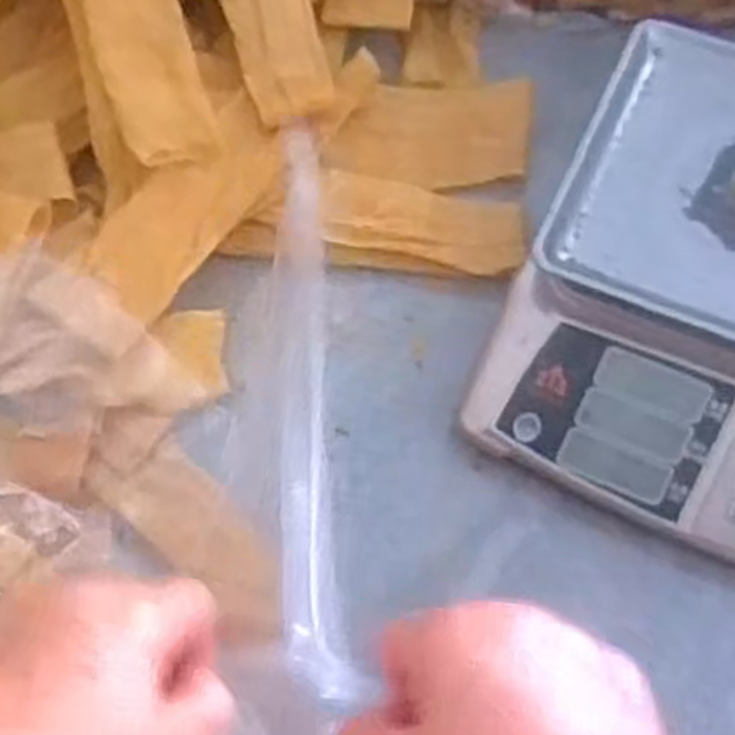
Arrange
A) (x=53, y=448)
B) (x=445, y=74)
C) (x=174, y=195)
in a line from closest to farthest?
(x=53, y=448), (x=174, y=195), (x=445, y=74)

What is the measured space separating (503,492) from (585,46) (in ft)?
1.396

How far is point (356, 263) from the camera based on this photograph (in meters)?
0.846

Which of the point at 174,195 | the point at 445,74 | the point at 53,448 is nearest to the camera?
the point at 53,448

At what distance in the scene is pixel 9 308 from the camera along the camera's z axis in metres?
0.732

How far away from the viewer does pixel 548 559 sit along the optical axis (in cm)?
75.1

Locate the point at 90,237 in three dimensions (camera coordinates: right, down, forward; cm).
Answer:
(-20.4, -9.5, 77.0)

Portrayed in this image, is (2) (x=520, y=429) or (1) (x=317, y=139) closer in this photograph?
(2) (x=520, y=429)

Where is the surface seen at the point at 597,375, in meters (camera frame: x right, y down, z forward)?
(0.155, 0.007, 0.753)

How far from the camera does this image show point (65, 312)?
0.728 metres

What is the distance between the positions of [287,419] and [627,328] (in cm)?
24.7

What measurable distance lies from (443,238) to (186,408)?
0.817 feet

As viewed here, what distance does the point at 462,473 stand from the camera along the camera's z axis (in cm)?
78.6

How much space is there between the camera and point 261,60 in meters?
0.871

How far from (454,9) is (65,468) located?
1.786 feet

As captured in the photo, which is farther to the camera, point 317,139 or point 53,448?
point 317,139

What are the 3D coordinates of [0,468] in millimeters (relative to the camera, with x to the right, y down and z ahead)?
(-251, 69, 703)

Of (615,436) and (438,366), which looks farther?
(438,366)

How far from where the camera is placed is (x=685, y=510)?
73.5cm

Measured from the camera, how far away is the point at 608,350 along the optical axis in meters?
0.752

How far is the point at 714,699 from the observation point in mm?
724

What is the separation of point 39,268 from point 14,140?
12.9 centimetres

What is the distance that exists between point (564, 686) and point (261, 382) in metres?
0.517
